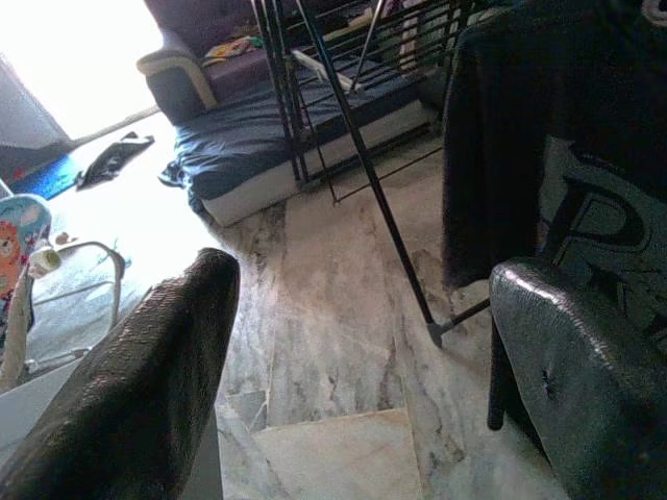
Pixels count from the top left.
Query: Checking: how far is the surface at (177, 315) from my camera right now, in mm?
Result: 68 millimeters
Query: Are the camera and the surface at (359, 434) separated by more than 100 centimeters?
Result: no
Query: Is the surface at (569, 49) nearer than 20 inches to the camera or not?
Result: yes
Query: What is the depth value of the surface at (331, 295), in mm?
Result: 1107 millimeters
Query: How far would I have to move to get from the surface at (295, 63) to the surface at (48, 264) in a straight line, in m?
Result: 0.800 meters
